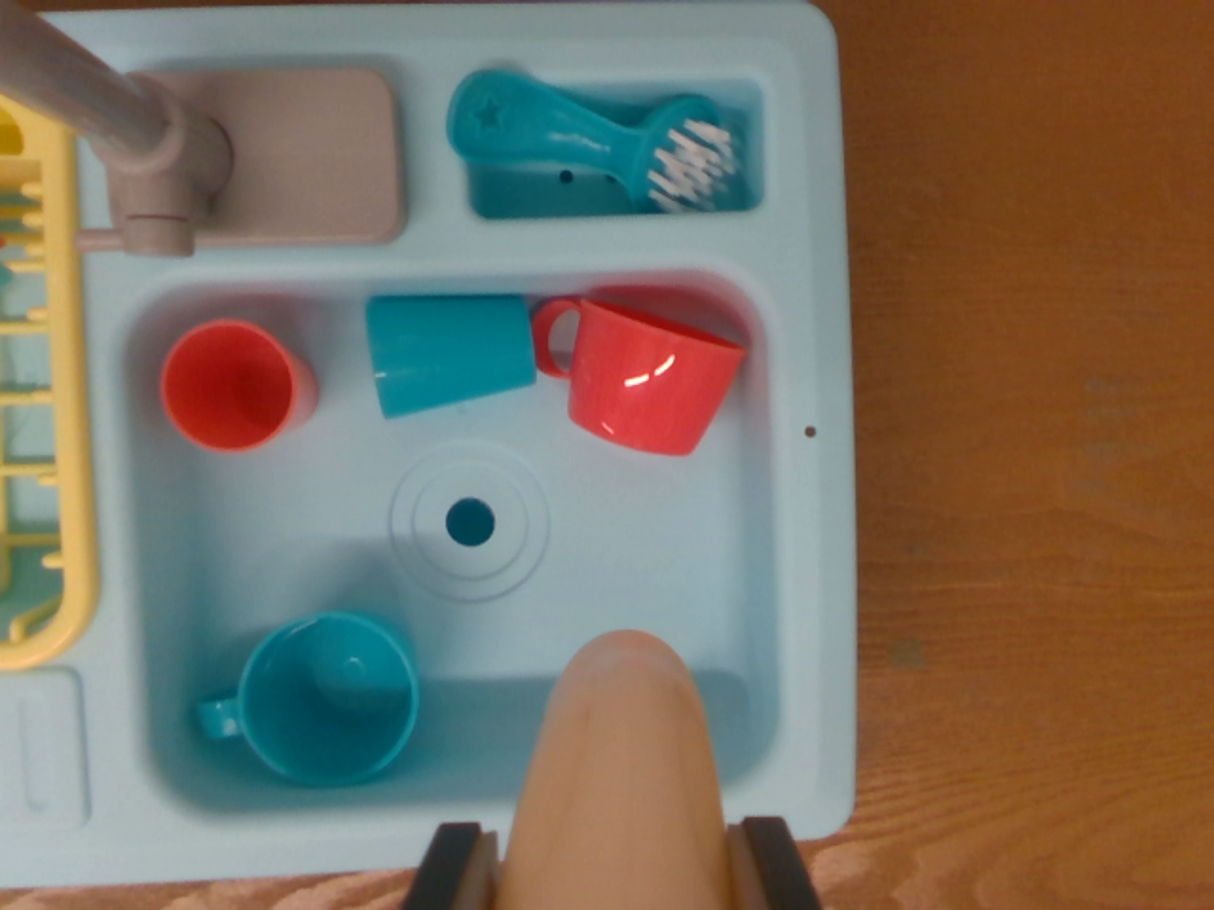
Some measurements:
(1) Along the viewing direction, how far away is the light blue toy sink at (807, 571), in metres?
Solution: approximately 0.366 metres
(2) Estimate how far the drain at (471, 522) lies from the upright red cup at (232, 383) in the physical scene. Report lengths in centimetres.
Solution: approximately 9.7 centimetres
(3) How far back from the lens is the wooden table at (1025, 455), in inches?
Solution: approximately 18.4 inches
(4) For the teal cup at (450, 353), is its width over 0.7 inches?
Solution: yes
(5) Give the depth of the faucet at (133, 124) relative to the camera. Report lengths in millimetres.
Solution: approximately 278 millimetres
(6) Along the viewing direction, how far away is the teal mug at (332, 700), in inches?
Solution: approximately 16.5 inches
